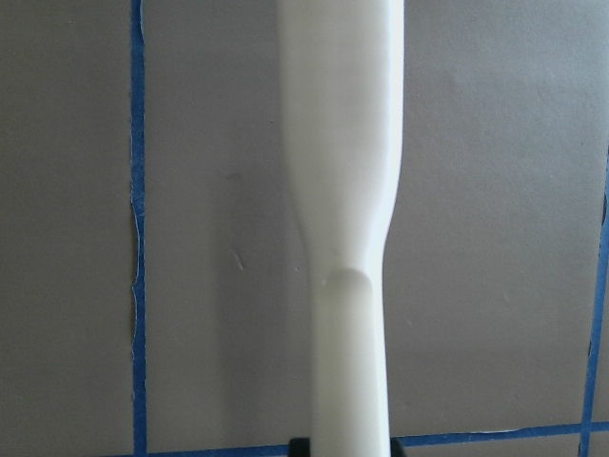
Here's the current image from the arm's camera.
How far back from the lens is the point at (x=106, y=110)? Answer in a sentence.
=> The picture puts the point at (x=106, y=110) at a depth of 12.8 inches.
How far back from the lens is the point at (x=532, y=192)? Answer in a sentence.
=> The picture puts the point at (x=532, y=192) at a depth of 15.1 inches.
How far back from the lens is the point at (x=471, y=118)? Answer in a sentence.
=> The picture puts the point at (x=471, y=118) at a depth of 14.5 inches.
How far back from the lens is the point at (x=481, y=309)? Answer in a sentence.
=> The picture puts the point at (x=481, y=309) at a depth of 15.3 inches.
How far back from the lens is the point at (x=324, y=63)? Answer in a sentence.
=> The picture puts the point at (x=324, y=63) at a depth of 5.5 inches.
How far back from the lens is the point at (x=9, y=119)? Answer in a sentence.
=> The picture puts the point at (x=9, y=119) at a depth of 12.4 inches.
